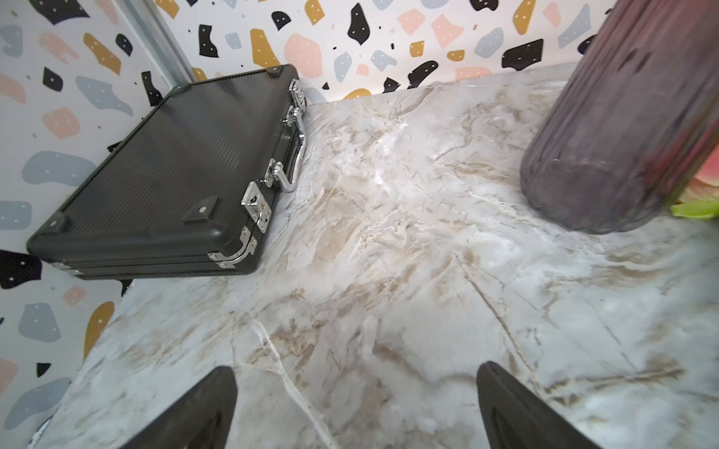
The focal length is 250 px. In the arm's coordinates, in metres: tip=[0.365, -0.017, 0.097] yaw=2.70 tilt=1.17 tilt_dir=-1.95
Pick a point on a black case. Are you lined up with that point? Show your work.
Black case: pixel (168, 212)
Where the gripper would land if it went straight down: (377, 410)
Gap right in the picture ≈ -0.164 m
Gap up in the picture ≈ 0.130 m
Picture right, in the arm's axes = (cos(yaw), sin(yaw)) = (cos(2.70), sin(2.70)) = (-0.904, 0.427)
Picture up, in the arm's axes = (-sin(yaw), cos(yaw)) = (-0.427, -0.904)
Move = gap right × picture right + gap up × picture up = -0.164 × (-0.904, 0.427) + 0.130 × (-0.427, -0.904) = (0.093, -0.188) m
Goal = tip + move = (0.365, -0.017) + (0.093, -0.188) = (0.458, -0.205) m
Distance to move = √(0.093² + (-0.188)²) = 0.210 m
Lined up (within 0.02 m)? 0.210 ≥ 0.02, so no
